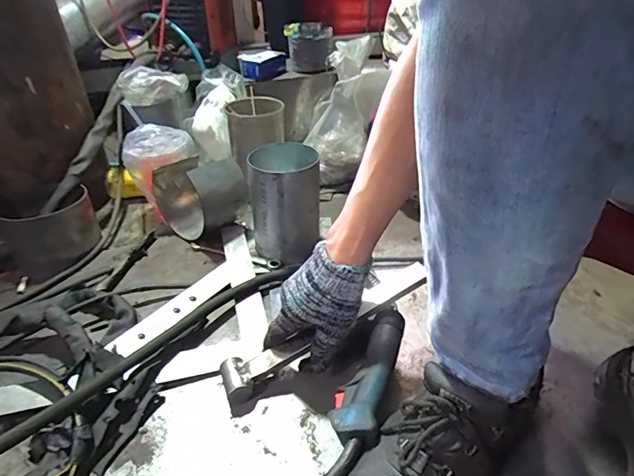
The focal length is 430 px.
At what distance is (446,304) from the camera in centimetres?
31.6

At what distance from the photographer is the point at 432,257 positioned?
31.5cm

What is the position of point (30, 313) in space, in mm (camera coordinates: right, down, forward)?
(-398, 105, 600)

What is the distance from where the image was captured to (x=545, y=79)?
192 mm

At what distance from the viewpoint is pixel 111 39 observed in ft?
3.718

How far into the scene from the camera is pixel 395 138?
1.502ft

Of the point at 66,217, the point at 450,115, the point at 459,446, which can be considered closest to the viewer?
the point at 450,115

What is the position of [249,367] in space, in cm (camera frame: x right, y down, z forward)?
(-8.4, 16.1, 53.7)

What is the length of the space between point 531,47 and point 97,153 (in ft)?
2.773

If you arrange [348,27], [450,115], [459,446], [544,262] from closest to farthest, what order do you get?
[450,115] < [544,262] < [459,446] < [348,27]

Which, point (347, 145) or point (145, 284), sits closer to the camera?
point (145, 284)

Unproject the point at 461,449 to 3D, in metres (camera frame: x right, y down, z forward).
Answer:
(0.127, 0.186, 0.381)

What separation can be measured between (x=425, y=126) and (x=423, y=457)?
0.295m

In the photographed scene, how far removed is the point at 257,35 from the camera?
45.29 inches

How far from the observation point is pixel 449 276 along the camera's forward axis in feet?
0.978

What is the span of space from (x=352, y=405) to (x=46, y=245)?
668 mm

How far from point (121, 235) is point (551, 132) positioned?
79.7 cm

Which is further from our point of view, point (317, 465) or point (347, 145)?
point (347, 145)

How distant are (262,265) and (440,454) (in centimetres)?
41.4

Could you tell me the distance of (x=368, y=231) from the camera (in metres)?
0.474

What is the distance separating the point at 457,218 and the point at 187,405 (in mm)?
416

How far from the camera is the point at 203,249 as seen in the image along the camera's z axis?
765mm

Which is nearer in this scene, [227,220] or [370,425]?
[370,425]
